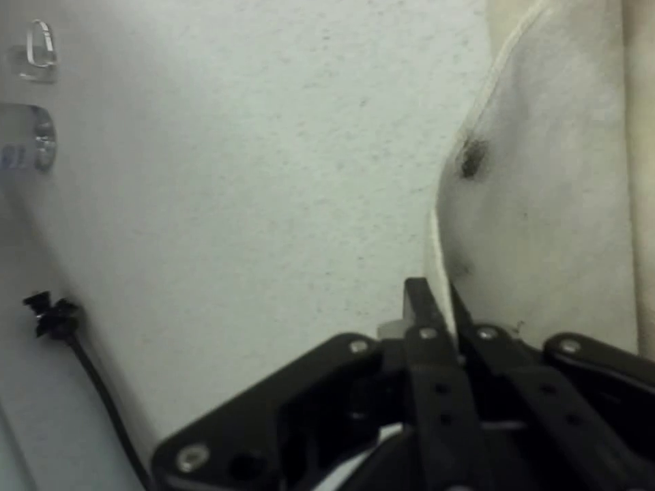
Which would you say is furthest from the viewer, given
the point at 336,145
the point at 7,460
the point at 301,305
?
the point at 7,460

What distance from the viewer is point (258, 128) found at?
364 millimetres

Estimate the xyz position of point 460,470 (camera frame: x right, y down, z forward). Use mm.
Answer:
(20, 33, 74)

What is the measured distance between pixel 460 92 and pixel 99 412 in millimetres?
496

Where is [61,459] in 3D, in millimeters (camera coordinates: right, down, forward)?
(-264, 212, 499)

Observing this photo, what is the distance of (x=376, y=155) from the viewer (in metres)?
0.300

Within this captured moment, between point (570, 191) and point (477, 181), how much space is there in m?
0.047

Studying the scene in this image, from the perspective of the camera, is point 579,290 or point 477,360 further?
point 579,290

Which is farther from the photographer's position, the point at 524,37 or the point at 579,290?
the point at 579,290

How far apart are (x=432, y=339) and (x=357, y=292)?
0.652 feet

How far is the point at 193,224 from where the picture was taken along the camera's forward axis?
0.430 meters

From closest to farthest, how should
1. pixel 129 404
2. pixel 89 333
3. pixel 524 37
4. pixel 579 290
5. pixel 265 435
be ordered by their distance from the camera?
1. pixel 265 435
2. pixel 524 37
3. pixel 579 290
4. pixel 129 404
5. pixel 89 333

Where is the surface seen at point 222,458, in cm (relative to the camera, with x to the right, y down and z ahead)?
(-1.8, 3.7, 8.6)

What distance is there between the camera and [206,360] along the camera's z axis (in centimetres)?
44.2

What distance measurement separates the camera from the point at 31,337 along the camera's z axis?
56.7 centimetres

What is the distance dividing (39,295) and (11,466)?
0.179 metres

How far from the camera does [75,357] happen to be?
0.572m

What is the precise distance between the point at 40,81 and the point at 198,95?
305mm

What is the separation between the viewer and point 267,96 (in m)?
0.354

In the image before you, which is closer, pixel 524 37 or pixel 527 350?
pixel 527 350

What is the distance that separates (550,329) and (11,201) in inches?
28.31

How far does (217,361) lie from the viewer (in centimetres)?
43.2

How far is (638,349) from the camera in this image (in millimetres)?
214
